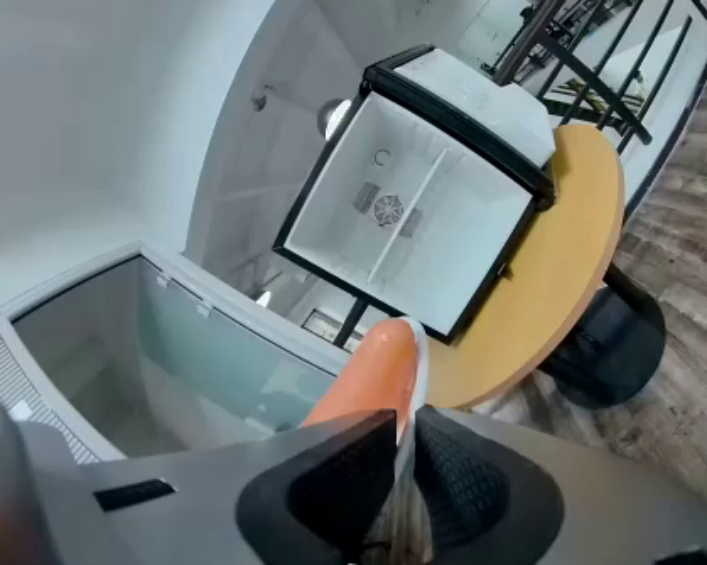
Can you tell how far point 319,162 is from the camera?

0.506 metres.

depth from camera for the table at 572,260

0.319 metres.

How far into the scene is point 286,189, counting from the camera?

3.317 metres.

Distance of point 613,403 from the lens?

0.572 metres.

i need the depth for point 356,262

0.753 metres.

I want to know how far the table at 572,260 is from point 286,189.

3.462 metres.

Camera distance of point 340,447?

0.073 metres.

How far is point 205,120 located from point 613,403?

2.346 metres.

